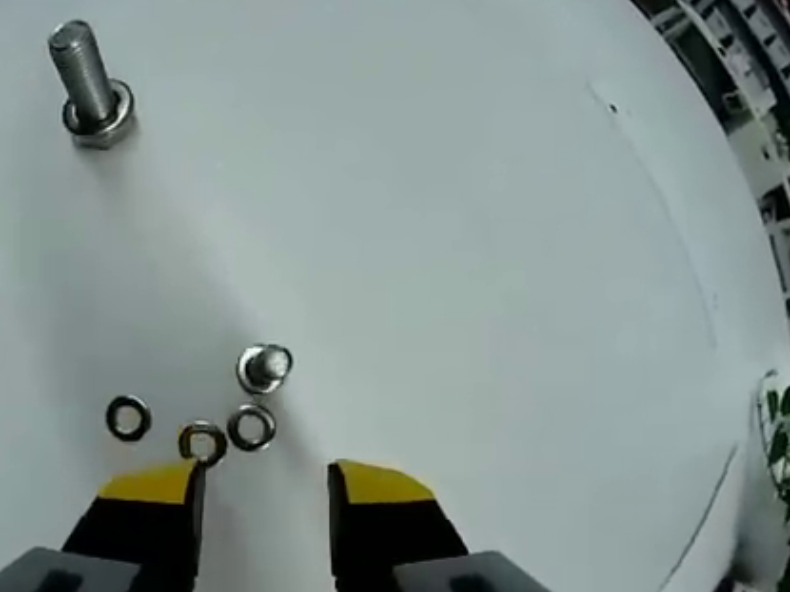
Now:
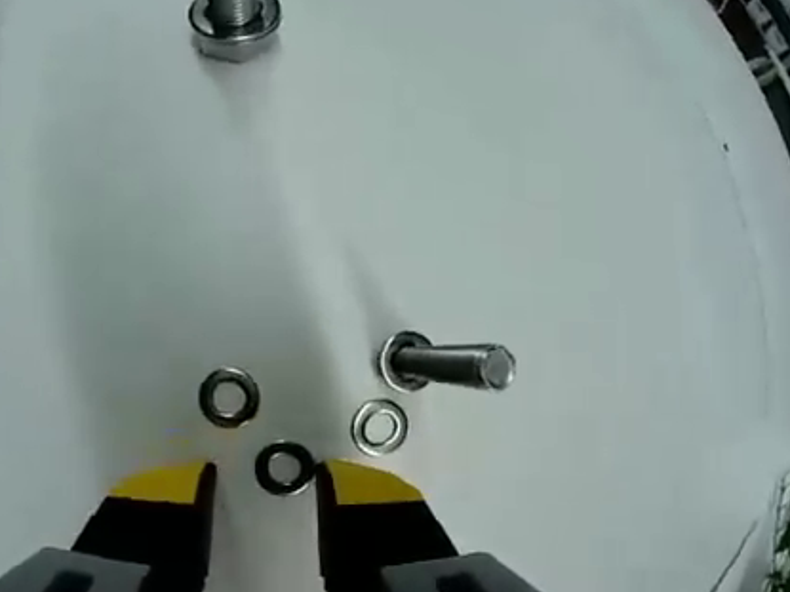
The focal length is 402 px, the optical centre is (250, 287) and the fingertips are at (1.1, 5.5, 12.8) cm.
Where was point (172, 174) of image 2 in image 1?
[67, 250]
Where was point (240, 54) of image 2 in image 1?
[108, 141]
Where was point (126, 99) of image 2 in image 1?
[26, 195]
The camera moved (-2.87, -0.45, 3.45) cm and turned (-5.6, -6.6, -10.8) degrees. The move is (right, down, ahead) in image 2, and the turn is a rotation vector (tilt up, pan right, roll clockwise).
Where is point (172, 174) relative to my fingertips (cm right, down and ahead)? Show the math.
In image 1: (67, 250)
Lens distortion: too large to triangulate
Depth: about 14.0 cm
Right of the camera: about -2.8 cm
Down from the camera: about -4.1 cm
From the fingertips = (right, down, depth) - fingertips = (-2.8, -4.1, 14.0) - (1.1, 5.5, 12.8) = (-3.9, -9.6, 1.2) cm
Is that point where the fingertips would close? no
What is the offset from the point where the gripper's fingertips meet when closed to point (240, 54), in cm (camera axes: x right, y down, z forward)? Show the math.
In image 1: (108, 141)
Lens distortion: too large to triangulate
Depth: about 14.0 cm
Right of the camera: about -0.4 cm
Down from the camera: about -9.3 cm
From the fingertips = (right, down, depth) - fingertips = (-0.4, -9.3, 14.0) - (1.1, 5.5, 12.8) = (-1.5, -14.8, 1.2) cm
Is that point where the fingertips would close? no
